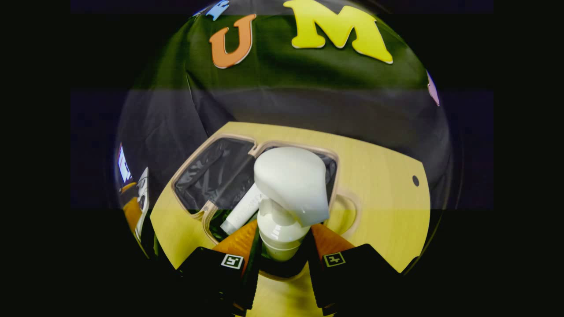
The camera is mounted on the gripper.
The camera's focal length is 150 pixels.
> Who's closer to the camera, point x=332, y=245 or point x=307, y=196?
Point x=307, y=196.
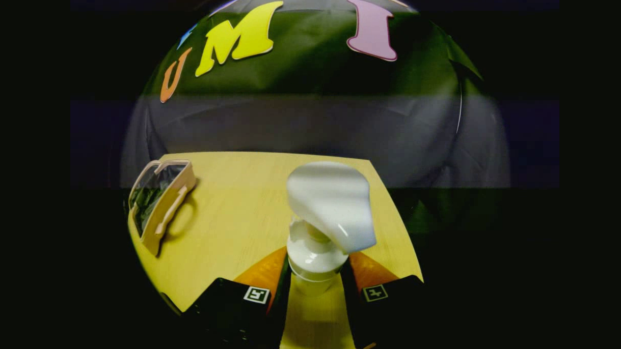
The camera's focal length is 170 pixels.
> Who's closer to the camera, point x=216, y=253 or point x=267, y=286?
Point x=267, y=286.
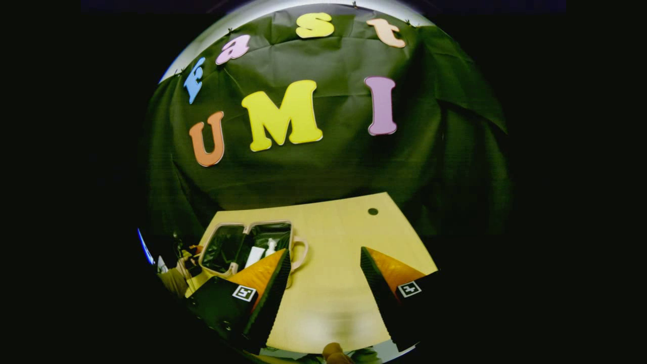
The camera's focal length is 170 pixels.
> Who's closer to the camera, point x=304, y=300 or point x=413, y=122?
Point x=304, y=300.
